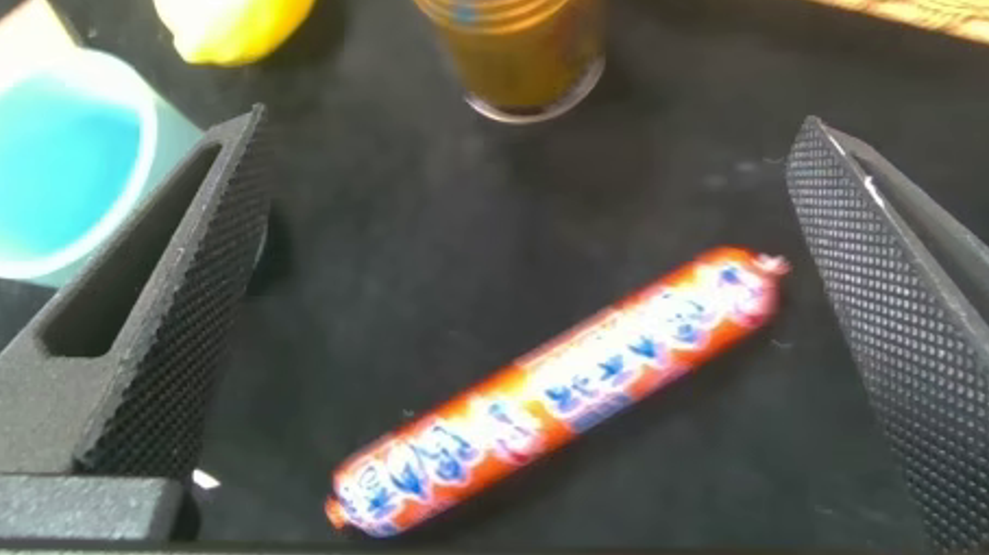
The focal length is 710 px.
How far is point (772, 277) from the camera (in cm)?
23.6
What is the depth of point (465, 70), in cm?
26.8
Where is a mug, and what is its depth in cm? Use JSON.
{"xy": [75, 140], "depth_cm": 26.1}
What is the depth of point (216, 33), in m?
0.300
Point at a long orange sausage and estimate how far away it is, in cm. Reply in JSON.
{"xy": [674, 325], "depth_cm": 23.2}
